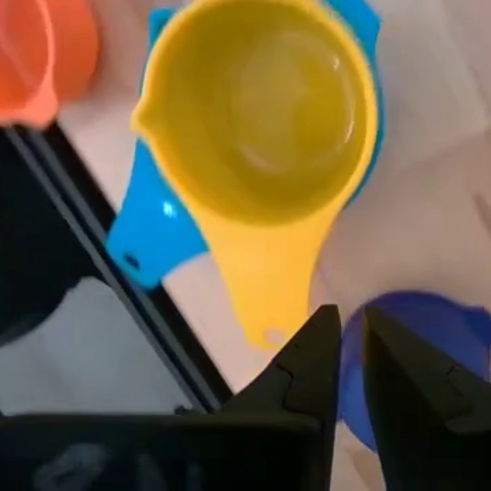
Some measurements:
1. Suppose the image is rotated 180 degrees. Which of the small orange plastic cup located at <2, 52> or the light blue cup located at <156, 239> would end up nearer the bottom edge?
The small orange plastic cup
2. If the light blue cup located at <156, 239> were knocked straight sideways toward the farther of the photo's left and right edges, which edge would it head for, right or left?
Right
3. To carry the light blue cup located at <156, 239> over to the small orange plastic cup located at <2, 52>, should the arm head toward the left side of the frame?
Yes
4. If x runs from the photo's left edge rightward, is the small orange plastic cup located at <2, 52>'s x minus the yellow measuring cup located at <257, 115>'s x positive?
No
